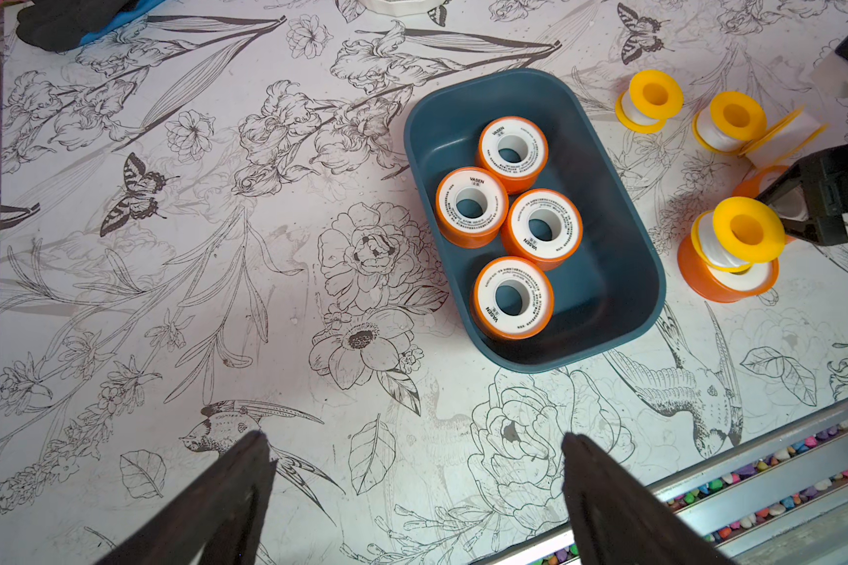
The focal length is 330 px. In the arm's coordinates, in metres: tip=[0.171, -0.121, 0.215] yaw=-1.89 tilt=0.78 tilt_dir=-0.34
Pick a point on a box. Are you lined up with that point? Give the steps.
Box: pixel (620, 263)
Going straight down, the gripper lands at: (415, 403)
Error right in the image ≈ 0.183 m
Error up in the image ≈ 0.110 m
Image right, in the arm's axes = (cos(yaw), sin(yaw)) = (cos(-1.89), sin(-1.89)) = (-0.314, -0.949)
Image up, in the arm's axes = (-sin(yaw), cos(yaw)) = (0.949, -0.314)
Move = error right · image right + error up · image up = 0.183 · (-0.314, -0.949) + 0.110 · (0.949, -0.314) = (0.047, -0.208) m
New position = tip + move = (0.171, -0.121) + (0.047, -0.208) = (0.218, -0.329) m
Distance to move = √(0.047² + (-0.208)²) = 0.213 m
Lined up (within 0.02 m)? 0.213 ≥ 0.02, so no
